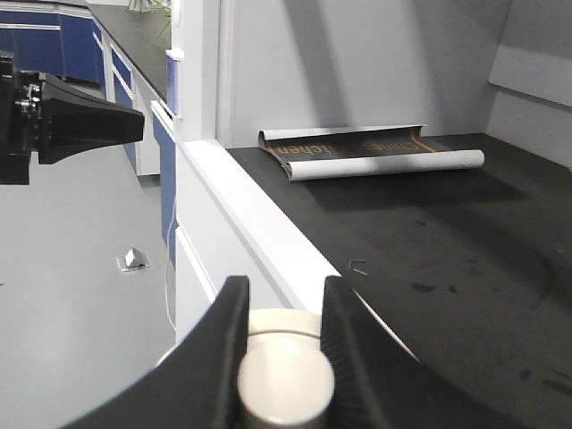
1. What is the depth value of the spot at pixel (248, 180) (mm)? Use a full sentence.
From the viewpoint of this photo, the spot at pixel (248, 180) is 691 mm away.
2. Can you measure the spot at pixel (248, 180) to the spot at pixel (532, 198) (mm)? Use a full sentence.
The estimated distance from the spot at pixel (532, 198) to the spot at pixel (248, 180) is 500 mm.
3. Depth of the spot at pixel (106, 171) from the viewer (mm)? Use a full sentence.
The scene depth at the spot at pixel (106, 171) is 2607 mm.
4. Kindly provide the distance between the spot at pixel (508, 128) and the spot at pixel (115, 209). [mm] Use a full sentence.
The straight-line distance between the spot at pixel (508, 128) and the spot at pixel (115, 209) is 1822 mm.
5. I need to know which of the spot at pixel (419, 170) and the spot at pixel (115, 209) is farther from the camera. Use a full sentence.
Checking the spot at pixel (419, 170) against the spot at pixel (115, 209), the farther from the camera turns out to be the spot at pixel (115, 209).
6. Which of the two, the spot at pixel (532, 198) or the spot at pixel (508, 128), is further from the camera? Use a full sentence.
Out of the spot at pixel (532, 198) and the spot at pixel (508, 128), the one further from the camera is the spot at pixel (508, 128).
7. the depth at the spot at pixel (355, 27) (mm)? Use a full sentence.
The scene depth at the spot at pixel (355, 27) is 871 mm.
